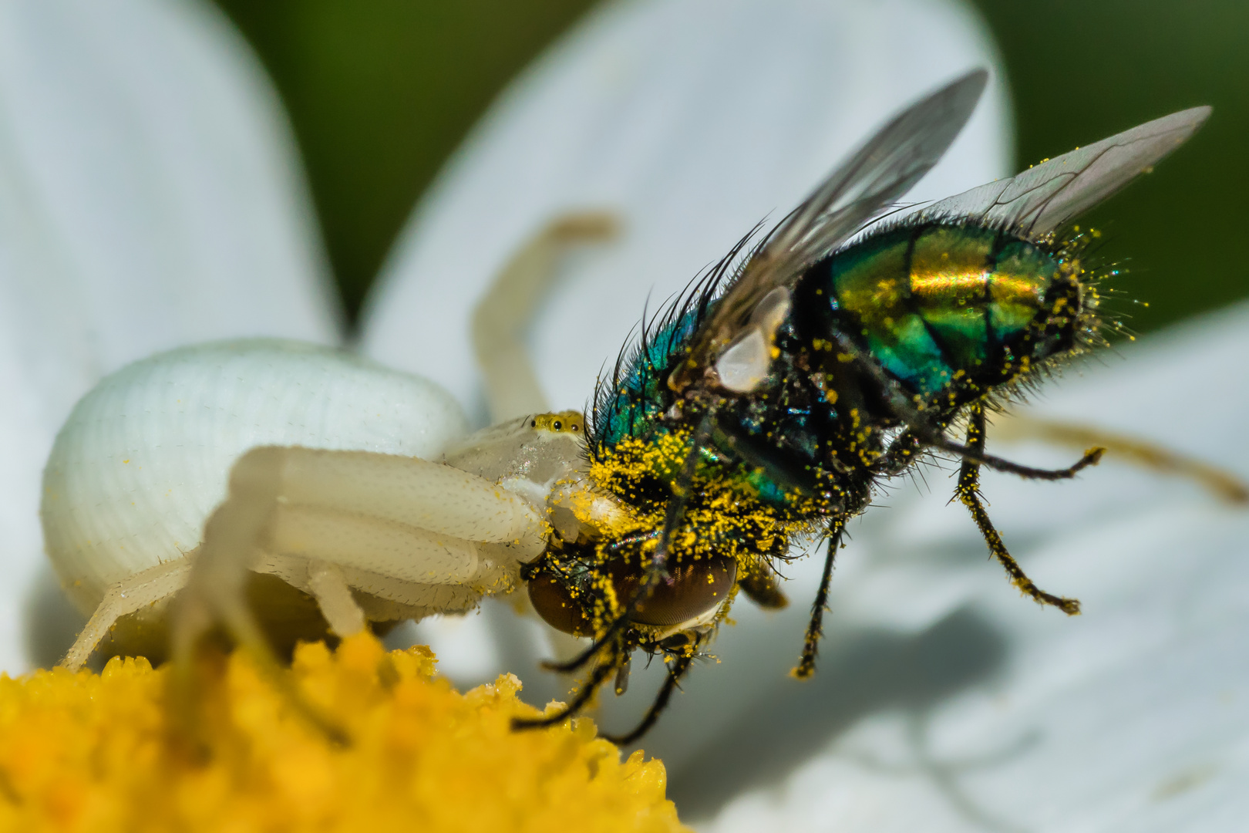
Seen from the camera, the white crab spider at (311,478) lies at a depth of 2.7 centimetres.
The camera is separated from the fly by 2.6 centimetres.
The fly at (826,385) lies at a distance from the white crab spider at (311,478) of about 0.7 centimetres.
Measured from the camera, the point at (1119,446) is 3.7 centimetres away.
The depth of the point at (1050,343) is 2.6 centimetres.
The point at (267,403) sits 2.9 centimetres from the camera.
